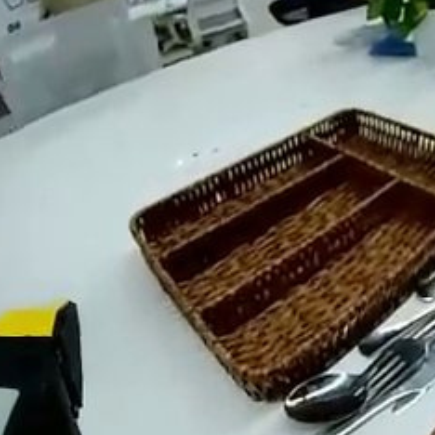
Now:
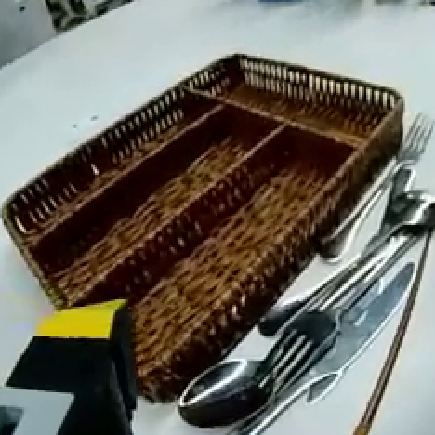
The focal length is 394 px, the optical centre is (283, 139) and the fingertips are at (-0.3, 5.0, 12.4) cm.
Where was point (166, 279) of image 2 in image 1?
[282, 300]
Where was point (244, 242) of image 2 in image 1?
[354, 276]
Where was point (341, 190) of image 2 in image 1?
out of view
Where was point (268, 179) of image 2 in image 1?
[378, 225]
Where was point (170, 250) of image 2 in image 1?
[289, 275]
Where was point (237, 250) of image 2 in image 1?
[347, 282]
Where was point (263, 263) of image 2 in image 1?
[374, 294]
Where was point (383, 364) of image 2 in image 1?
out of view
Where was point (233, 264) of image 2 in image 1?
[343, 294]
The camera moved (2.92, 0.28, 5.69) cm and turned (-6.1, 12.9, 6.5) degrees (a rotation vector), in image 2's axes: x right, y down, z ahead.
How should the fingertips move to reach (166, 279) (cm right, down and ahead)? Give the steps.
Same point in image 1: (282, 300)
Lens distortion: too large to triangulate
Depth ≈ 28.8 cm
Right of the camera ≈ -9.3 cm
Down from the camera ≈ 11.1 cm
From the fingertips = (right, down, depth) − fingertips = (-9.3, 11.1, 28.8) − (-0.3, 5.0, 12.4) = (-9.0, 6.1, 16.4) cm
Between the fingers? no
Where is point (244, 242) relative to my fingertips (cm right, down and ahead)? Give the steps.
Same point in image 1: (354, 276)
Lens distortion: too large to triangulate
Depth ≈ 31.4 cm
Right of the camera ≈ -3.2 cm
Down from the camera ≈ 8.5 cm
From the fingertips = (right, down, depth) − fingertips = (-3.2, 8.5, 31.4) − (-0.3, 5.0, 12.4) = (-2.9, 3.5, 19.0) cm
Between the fingers? no
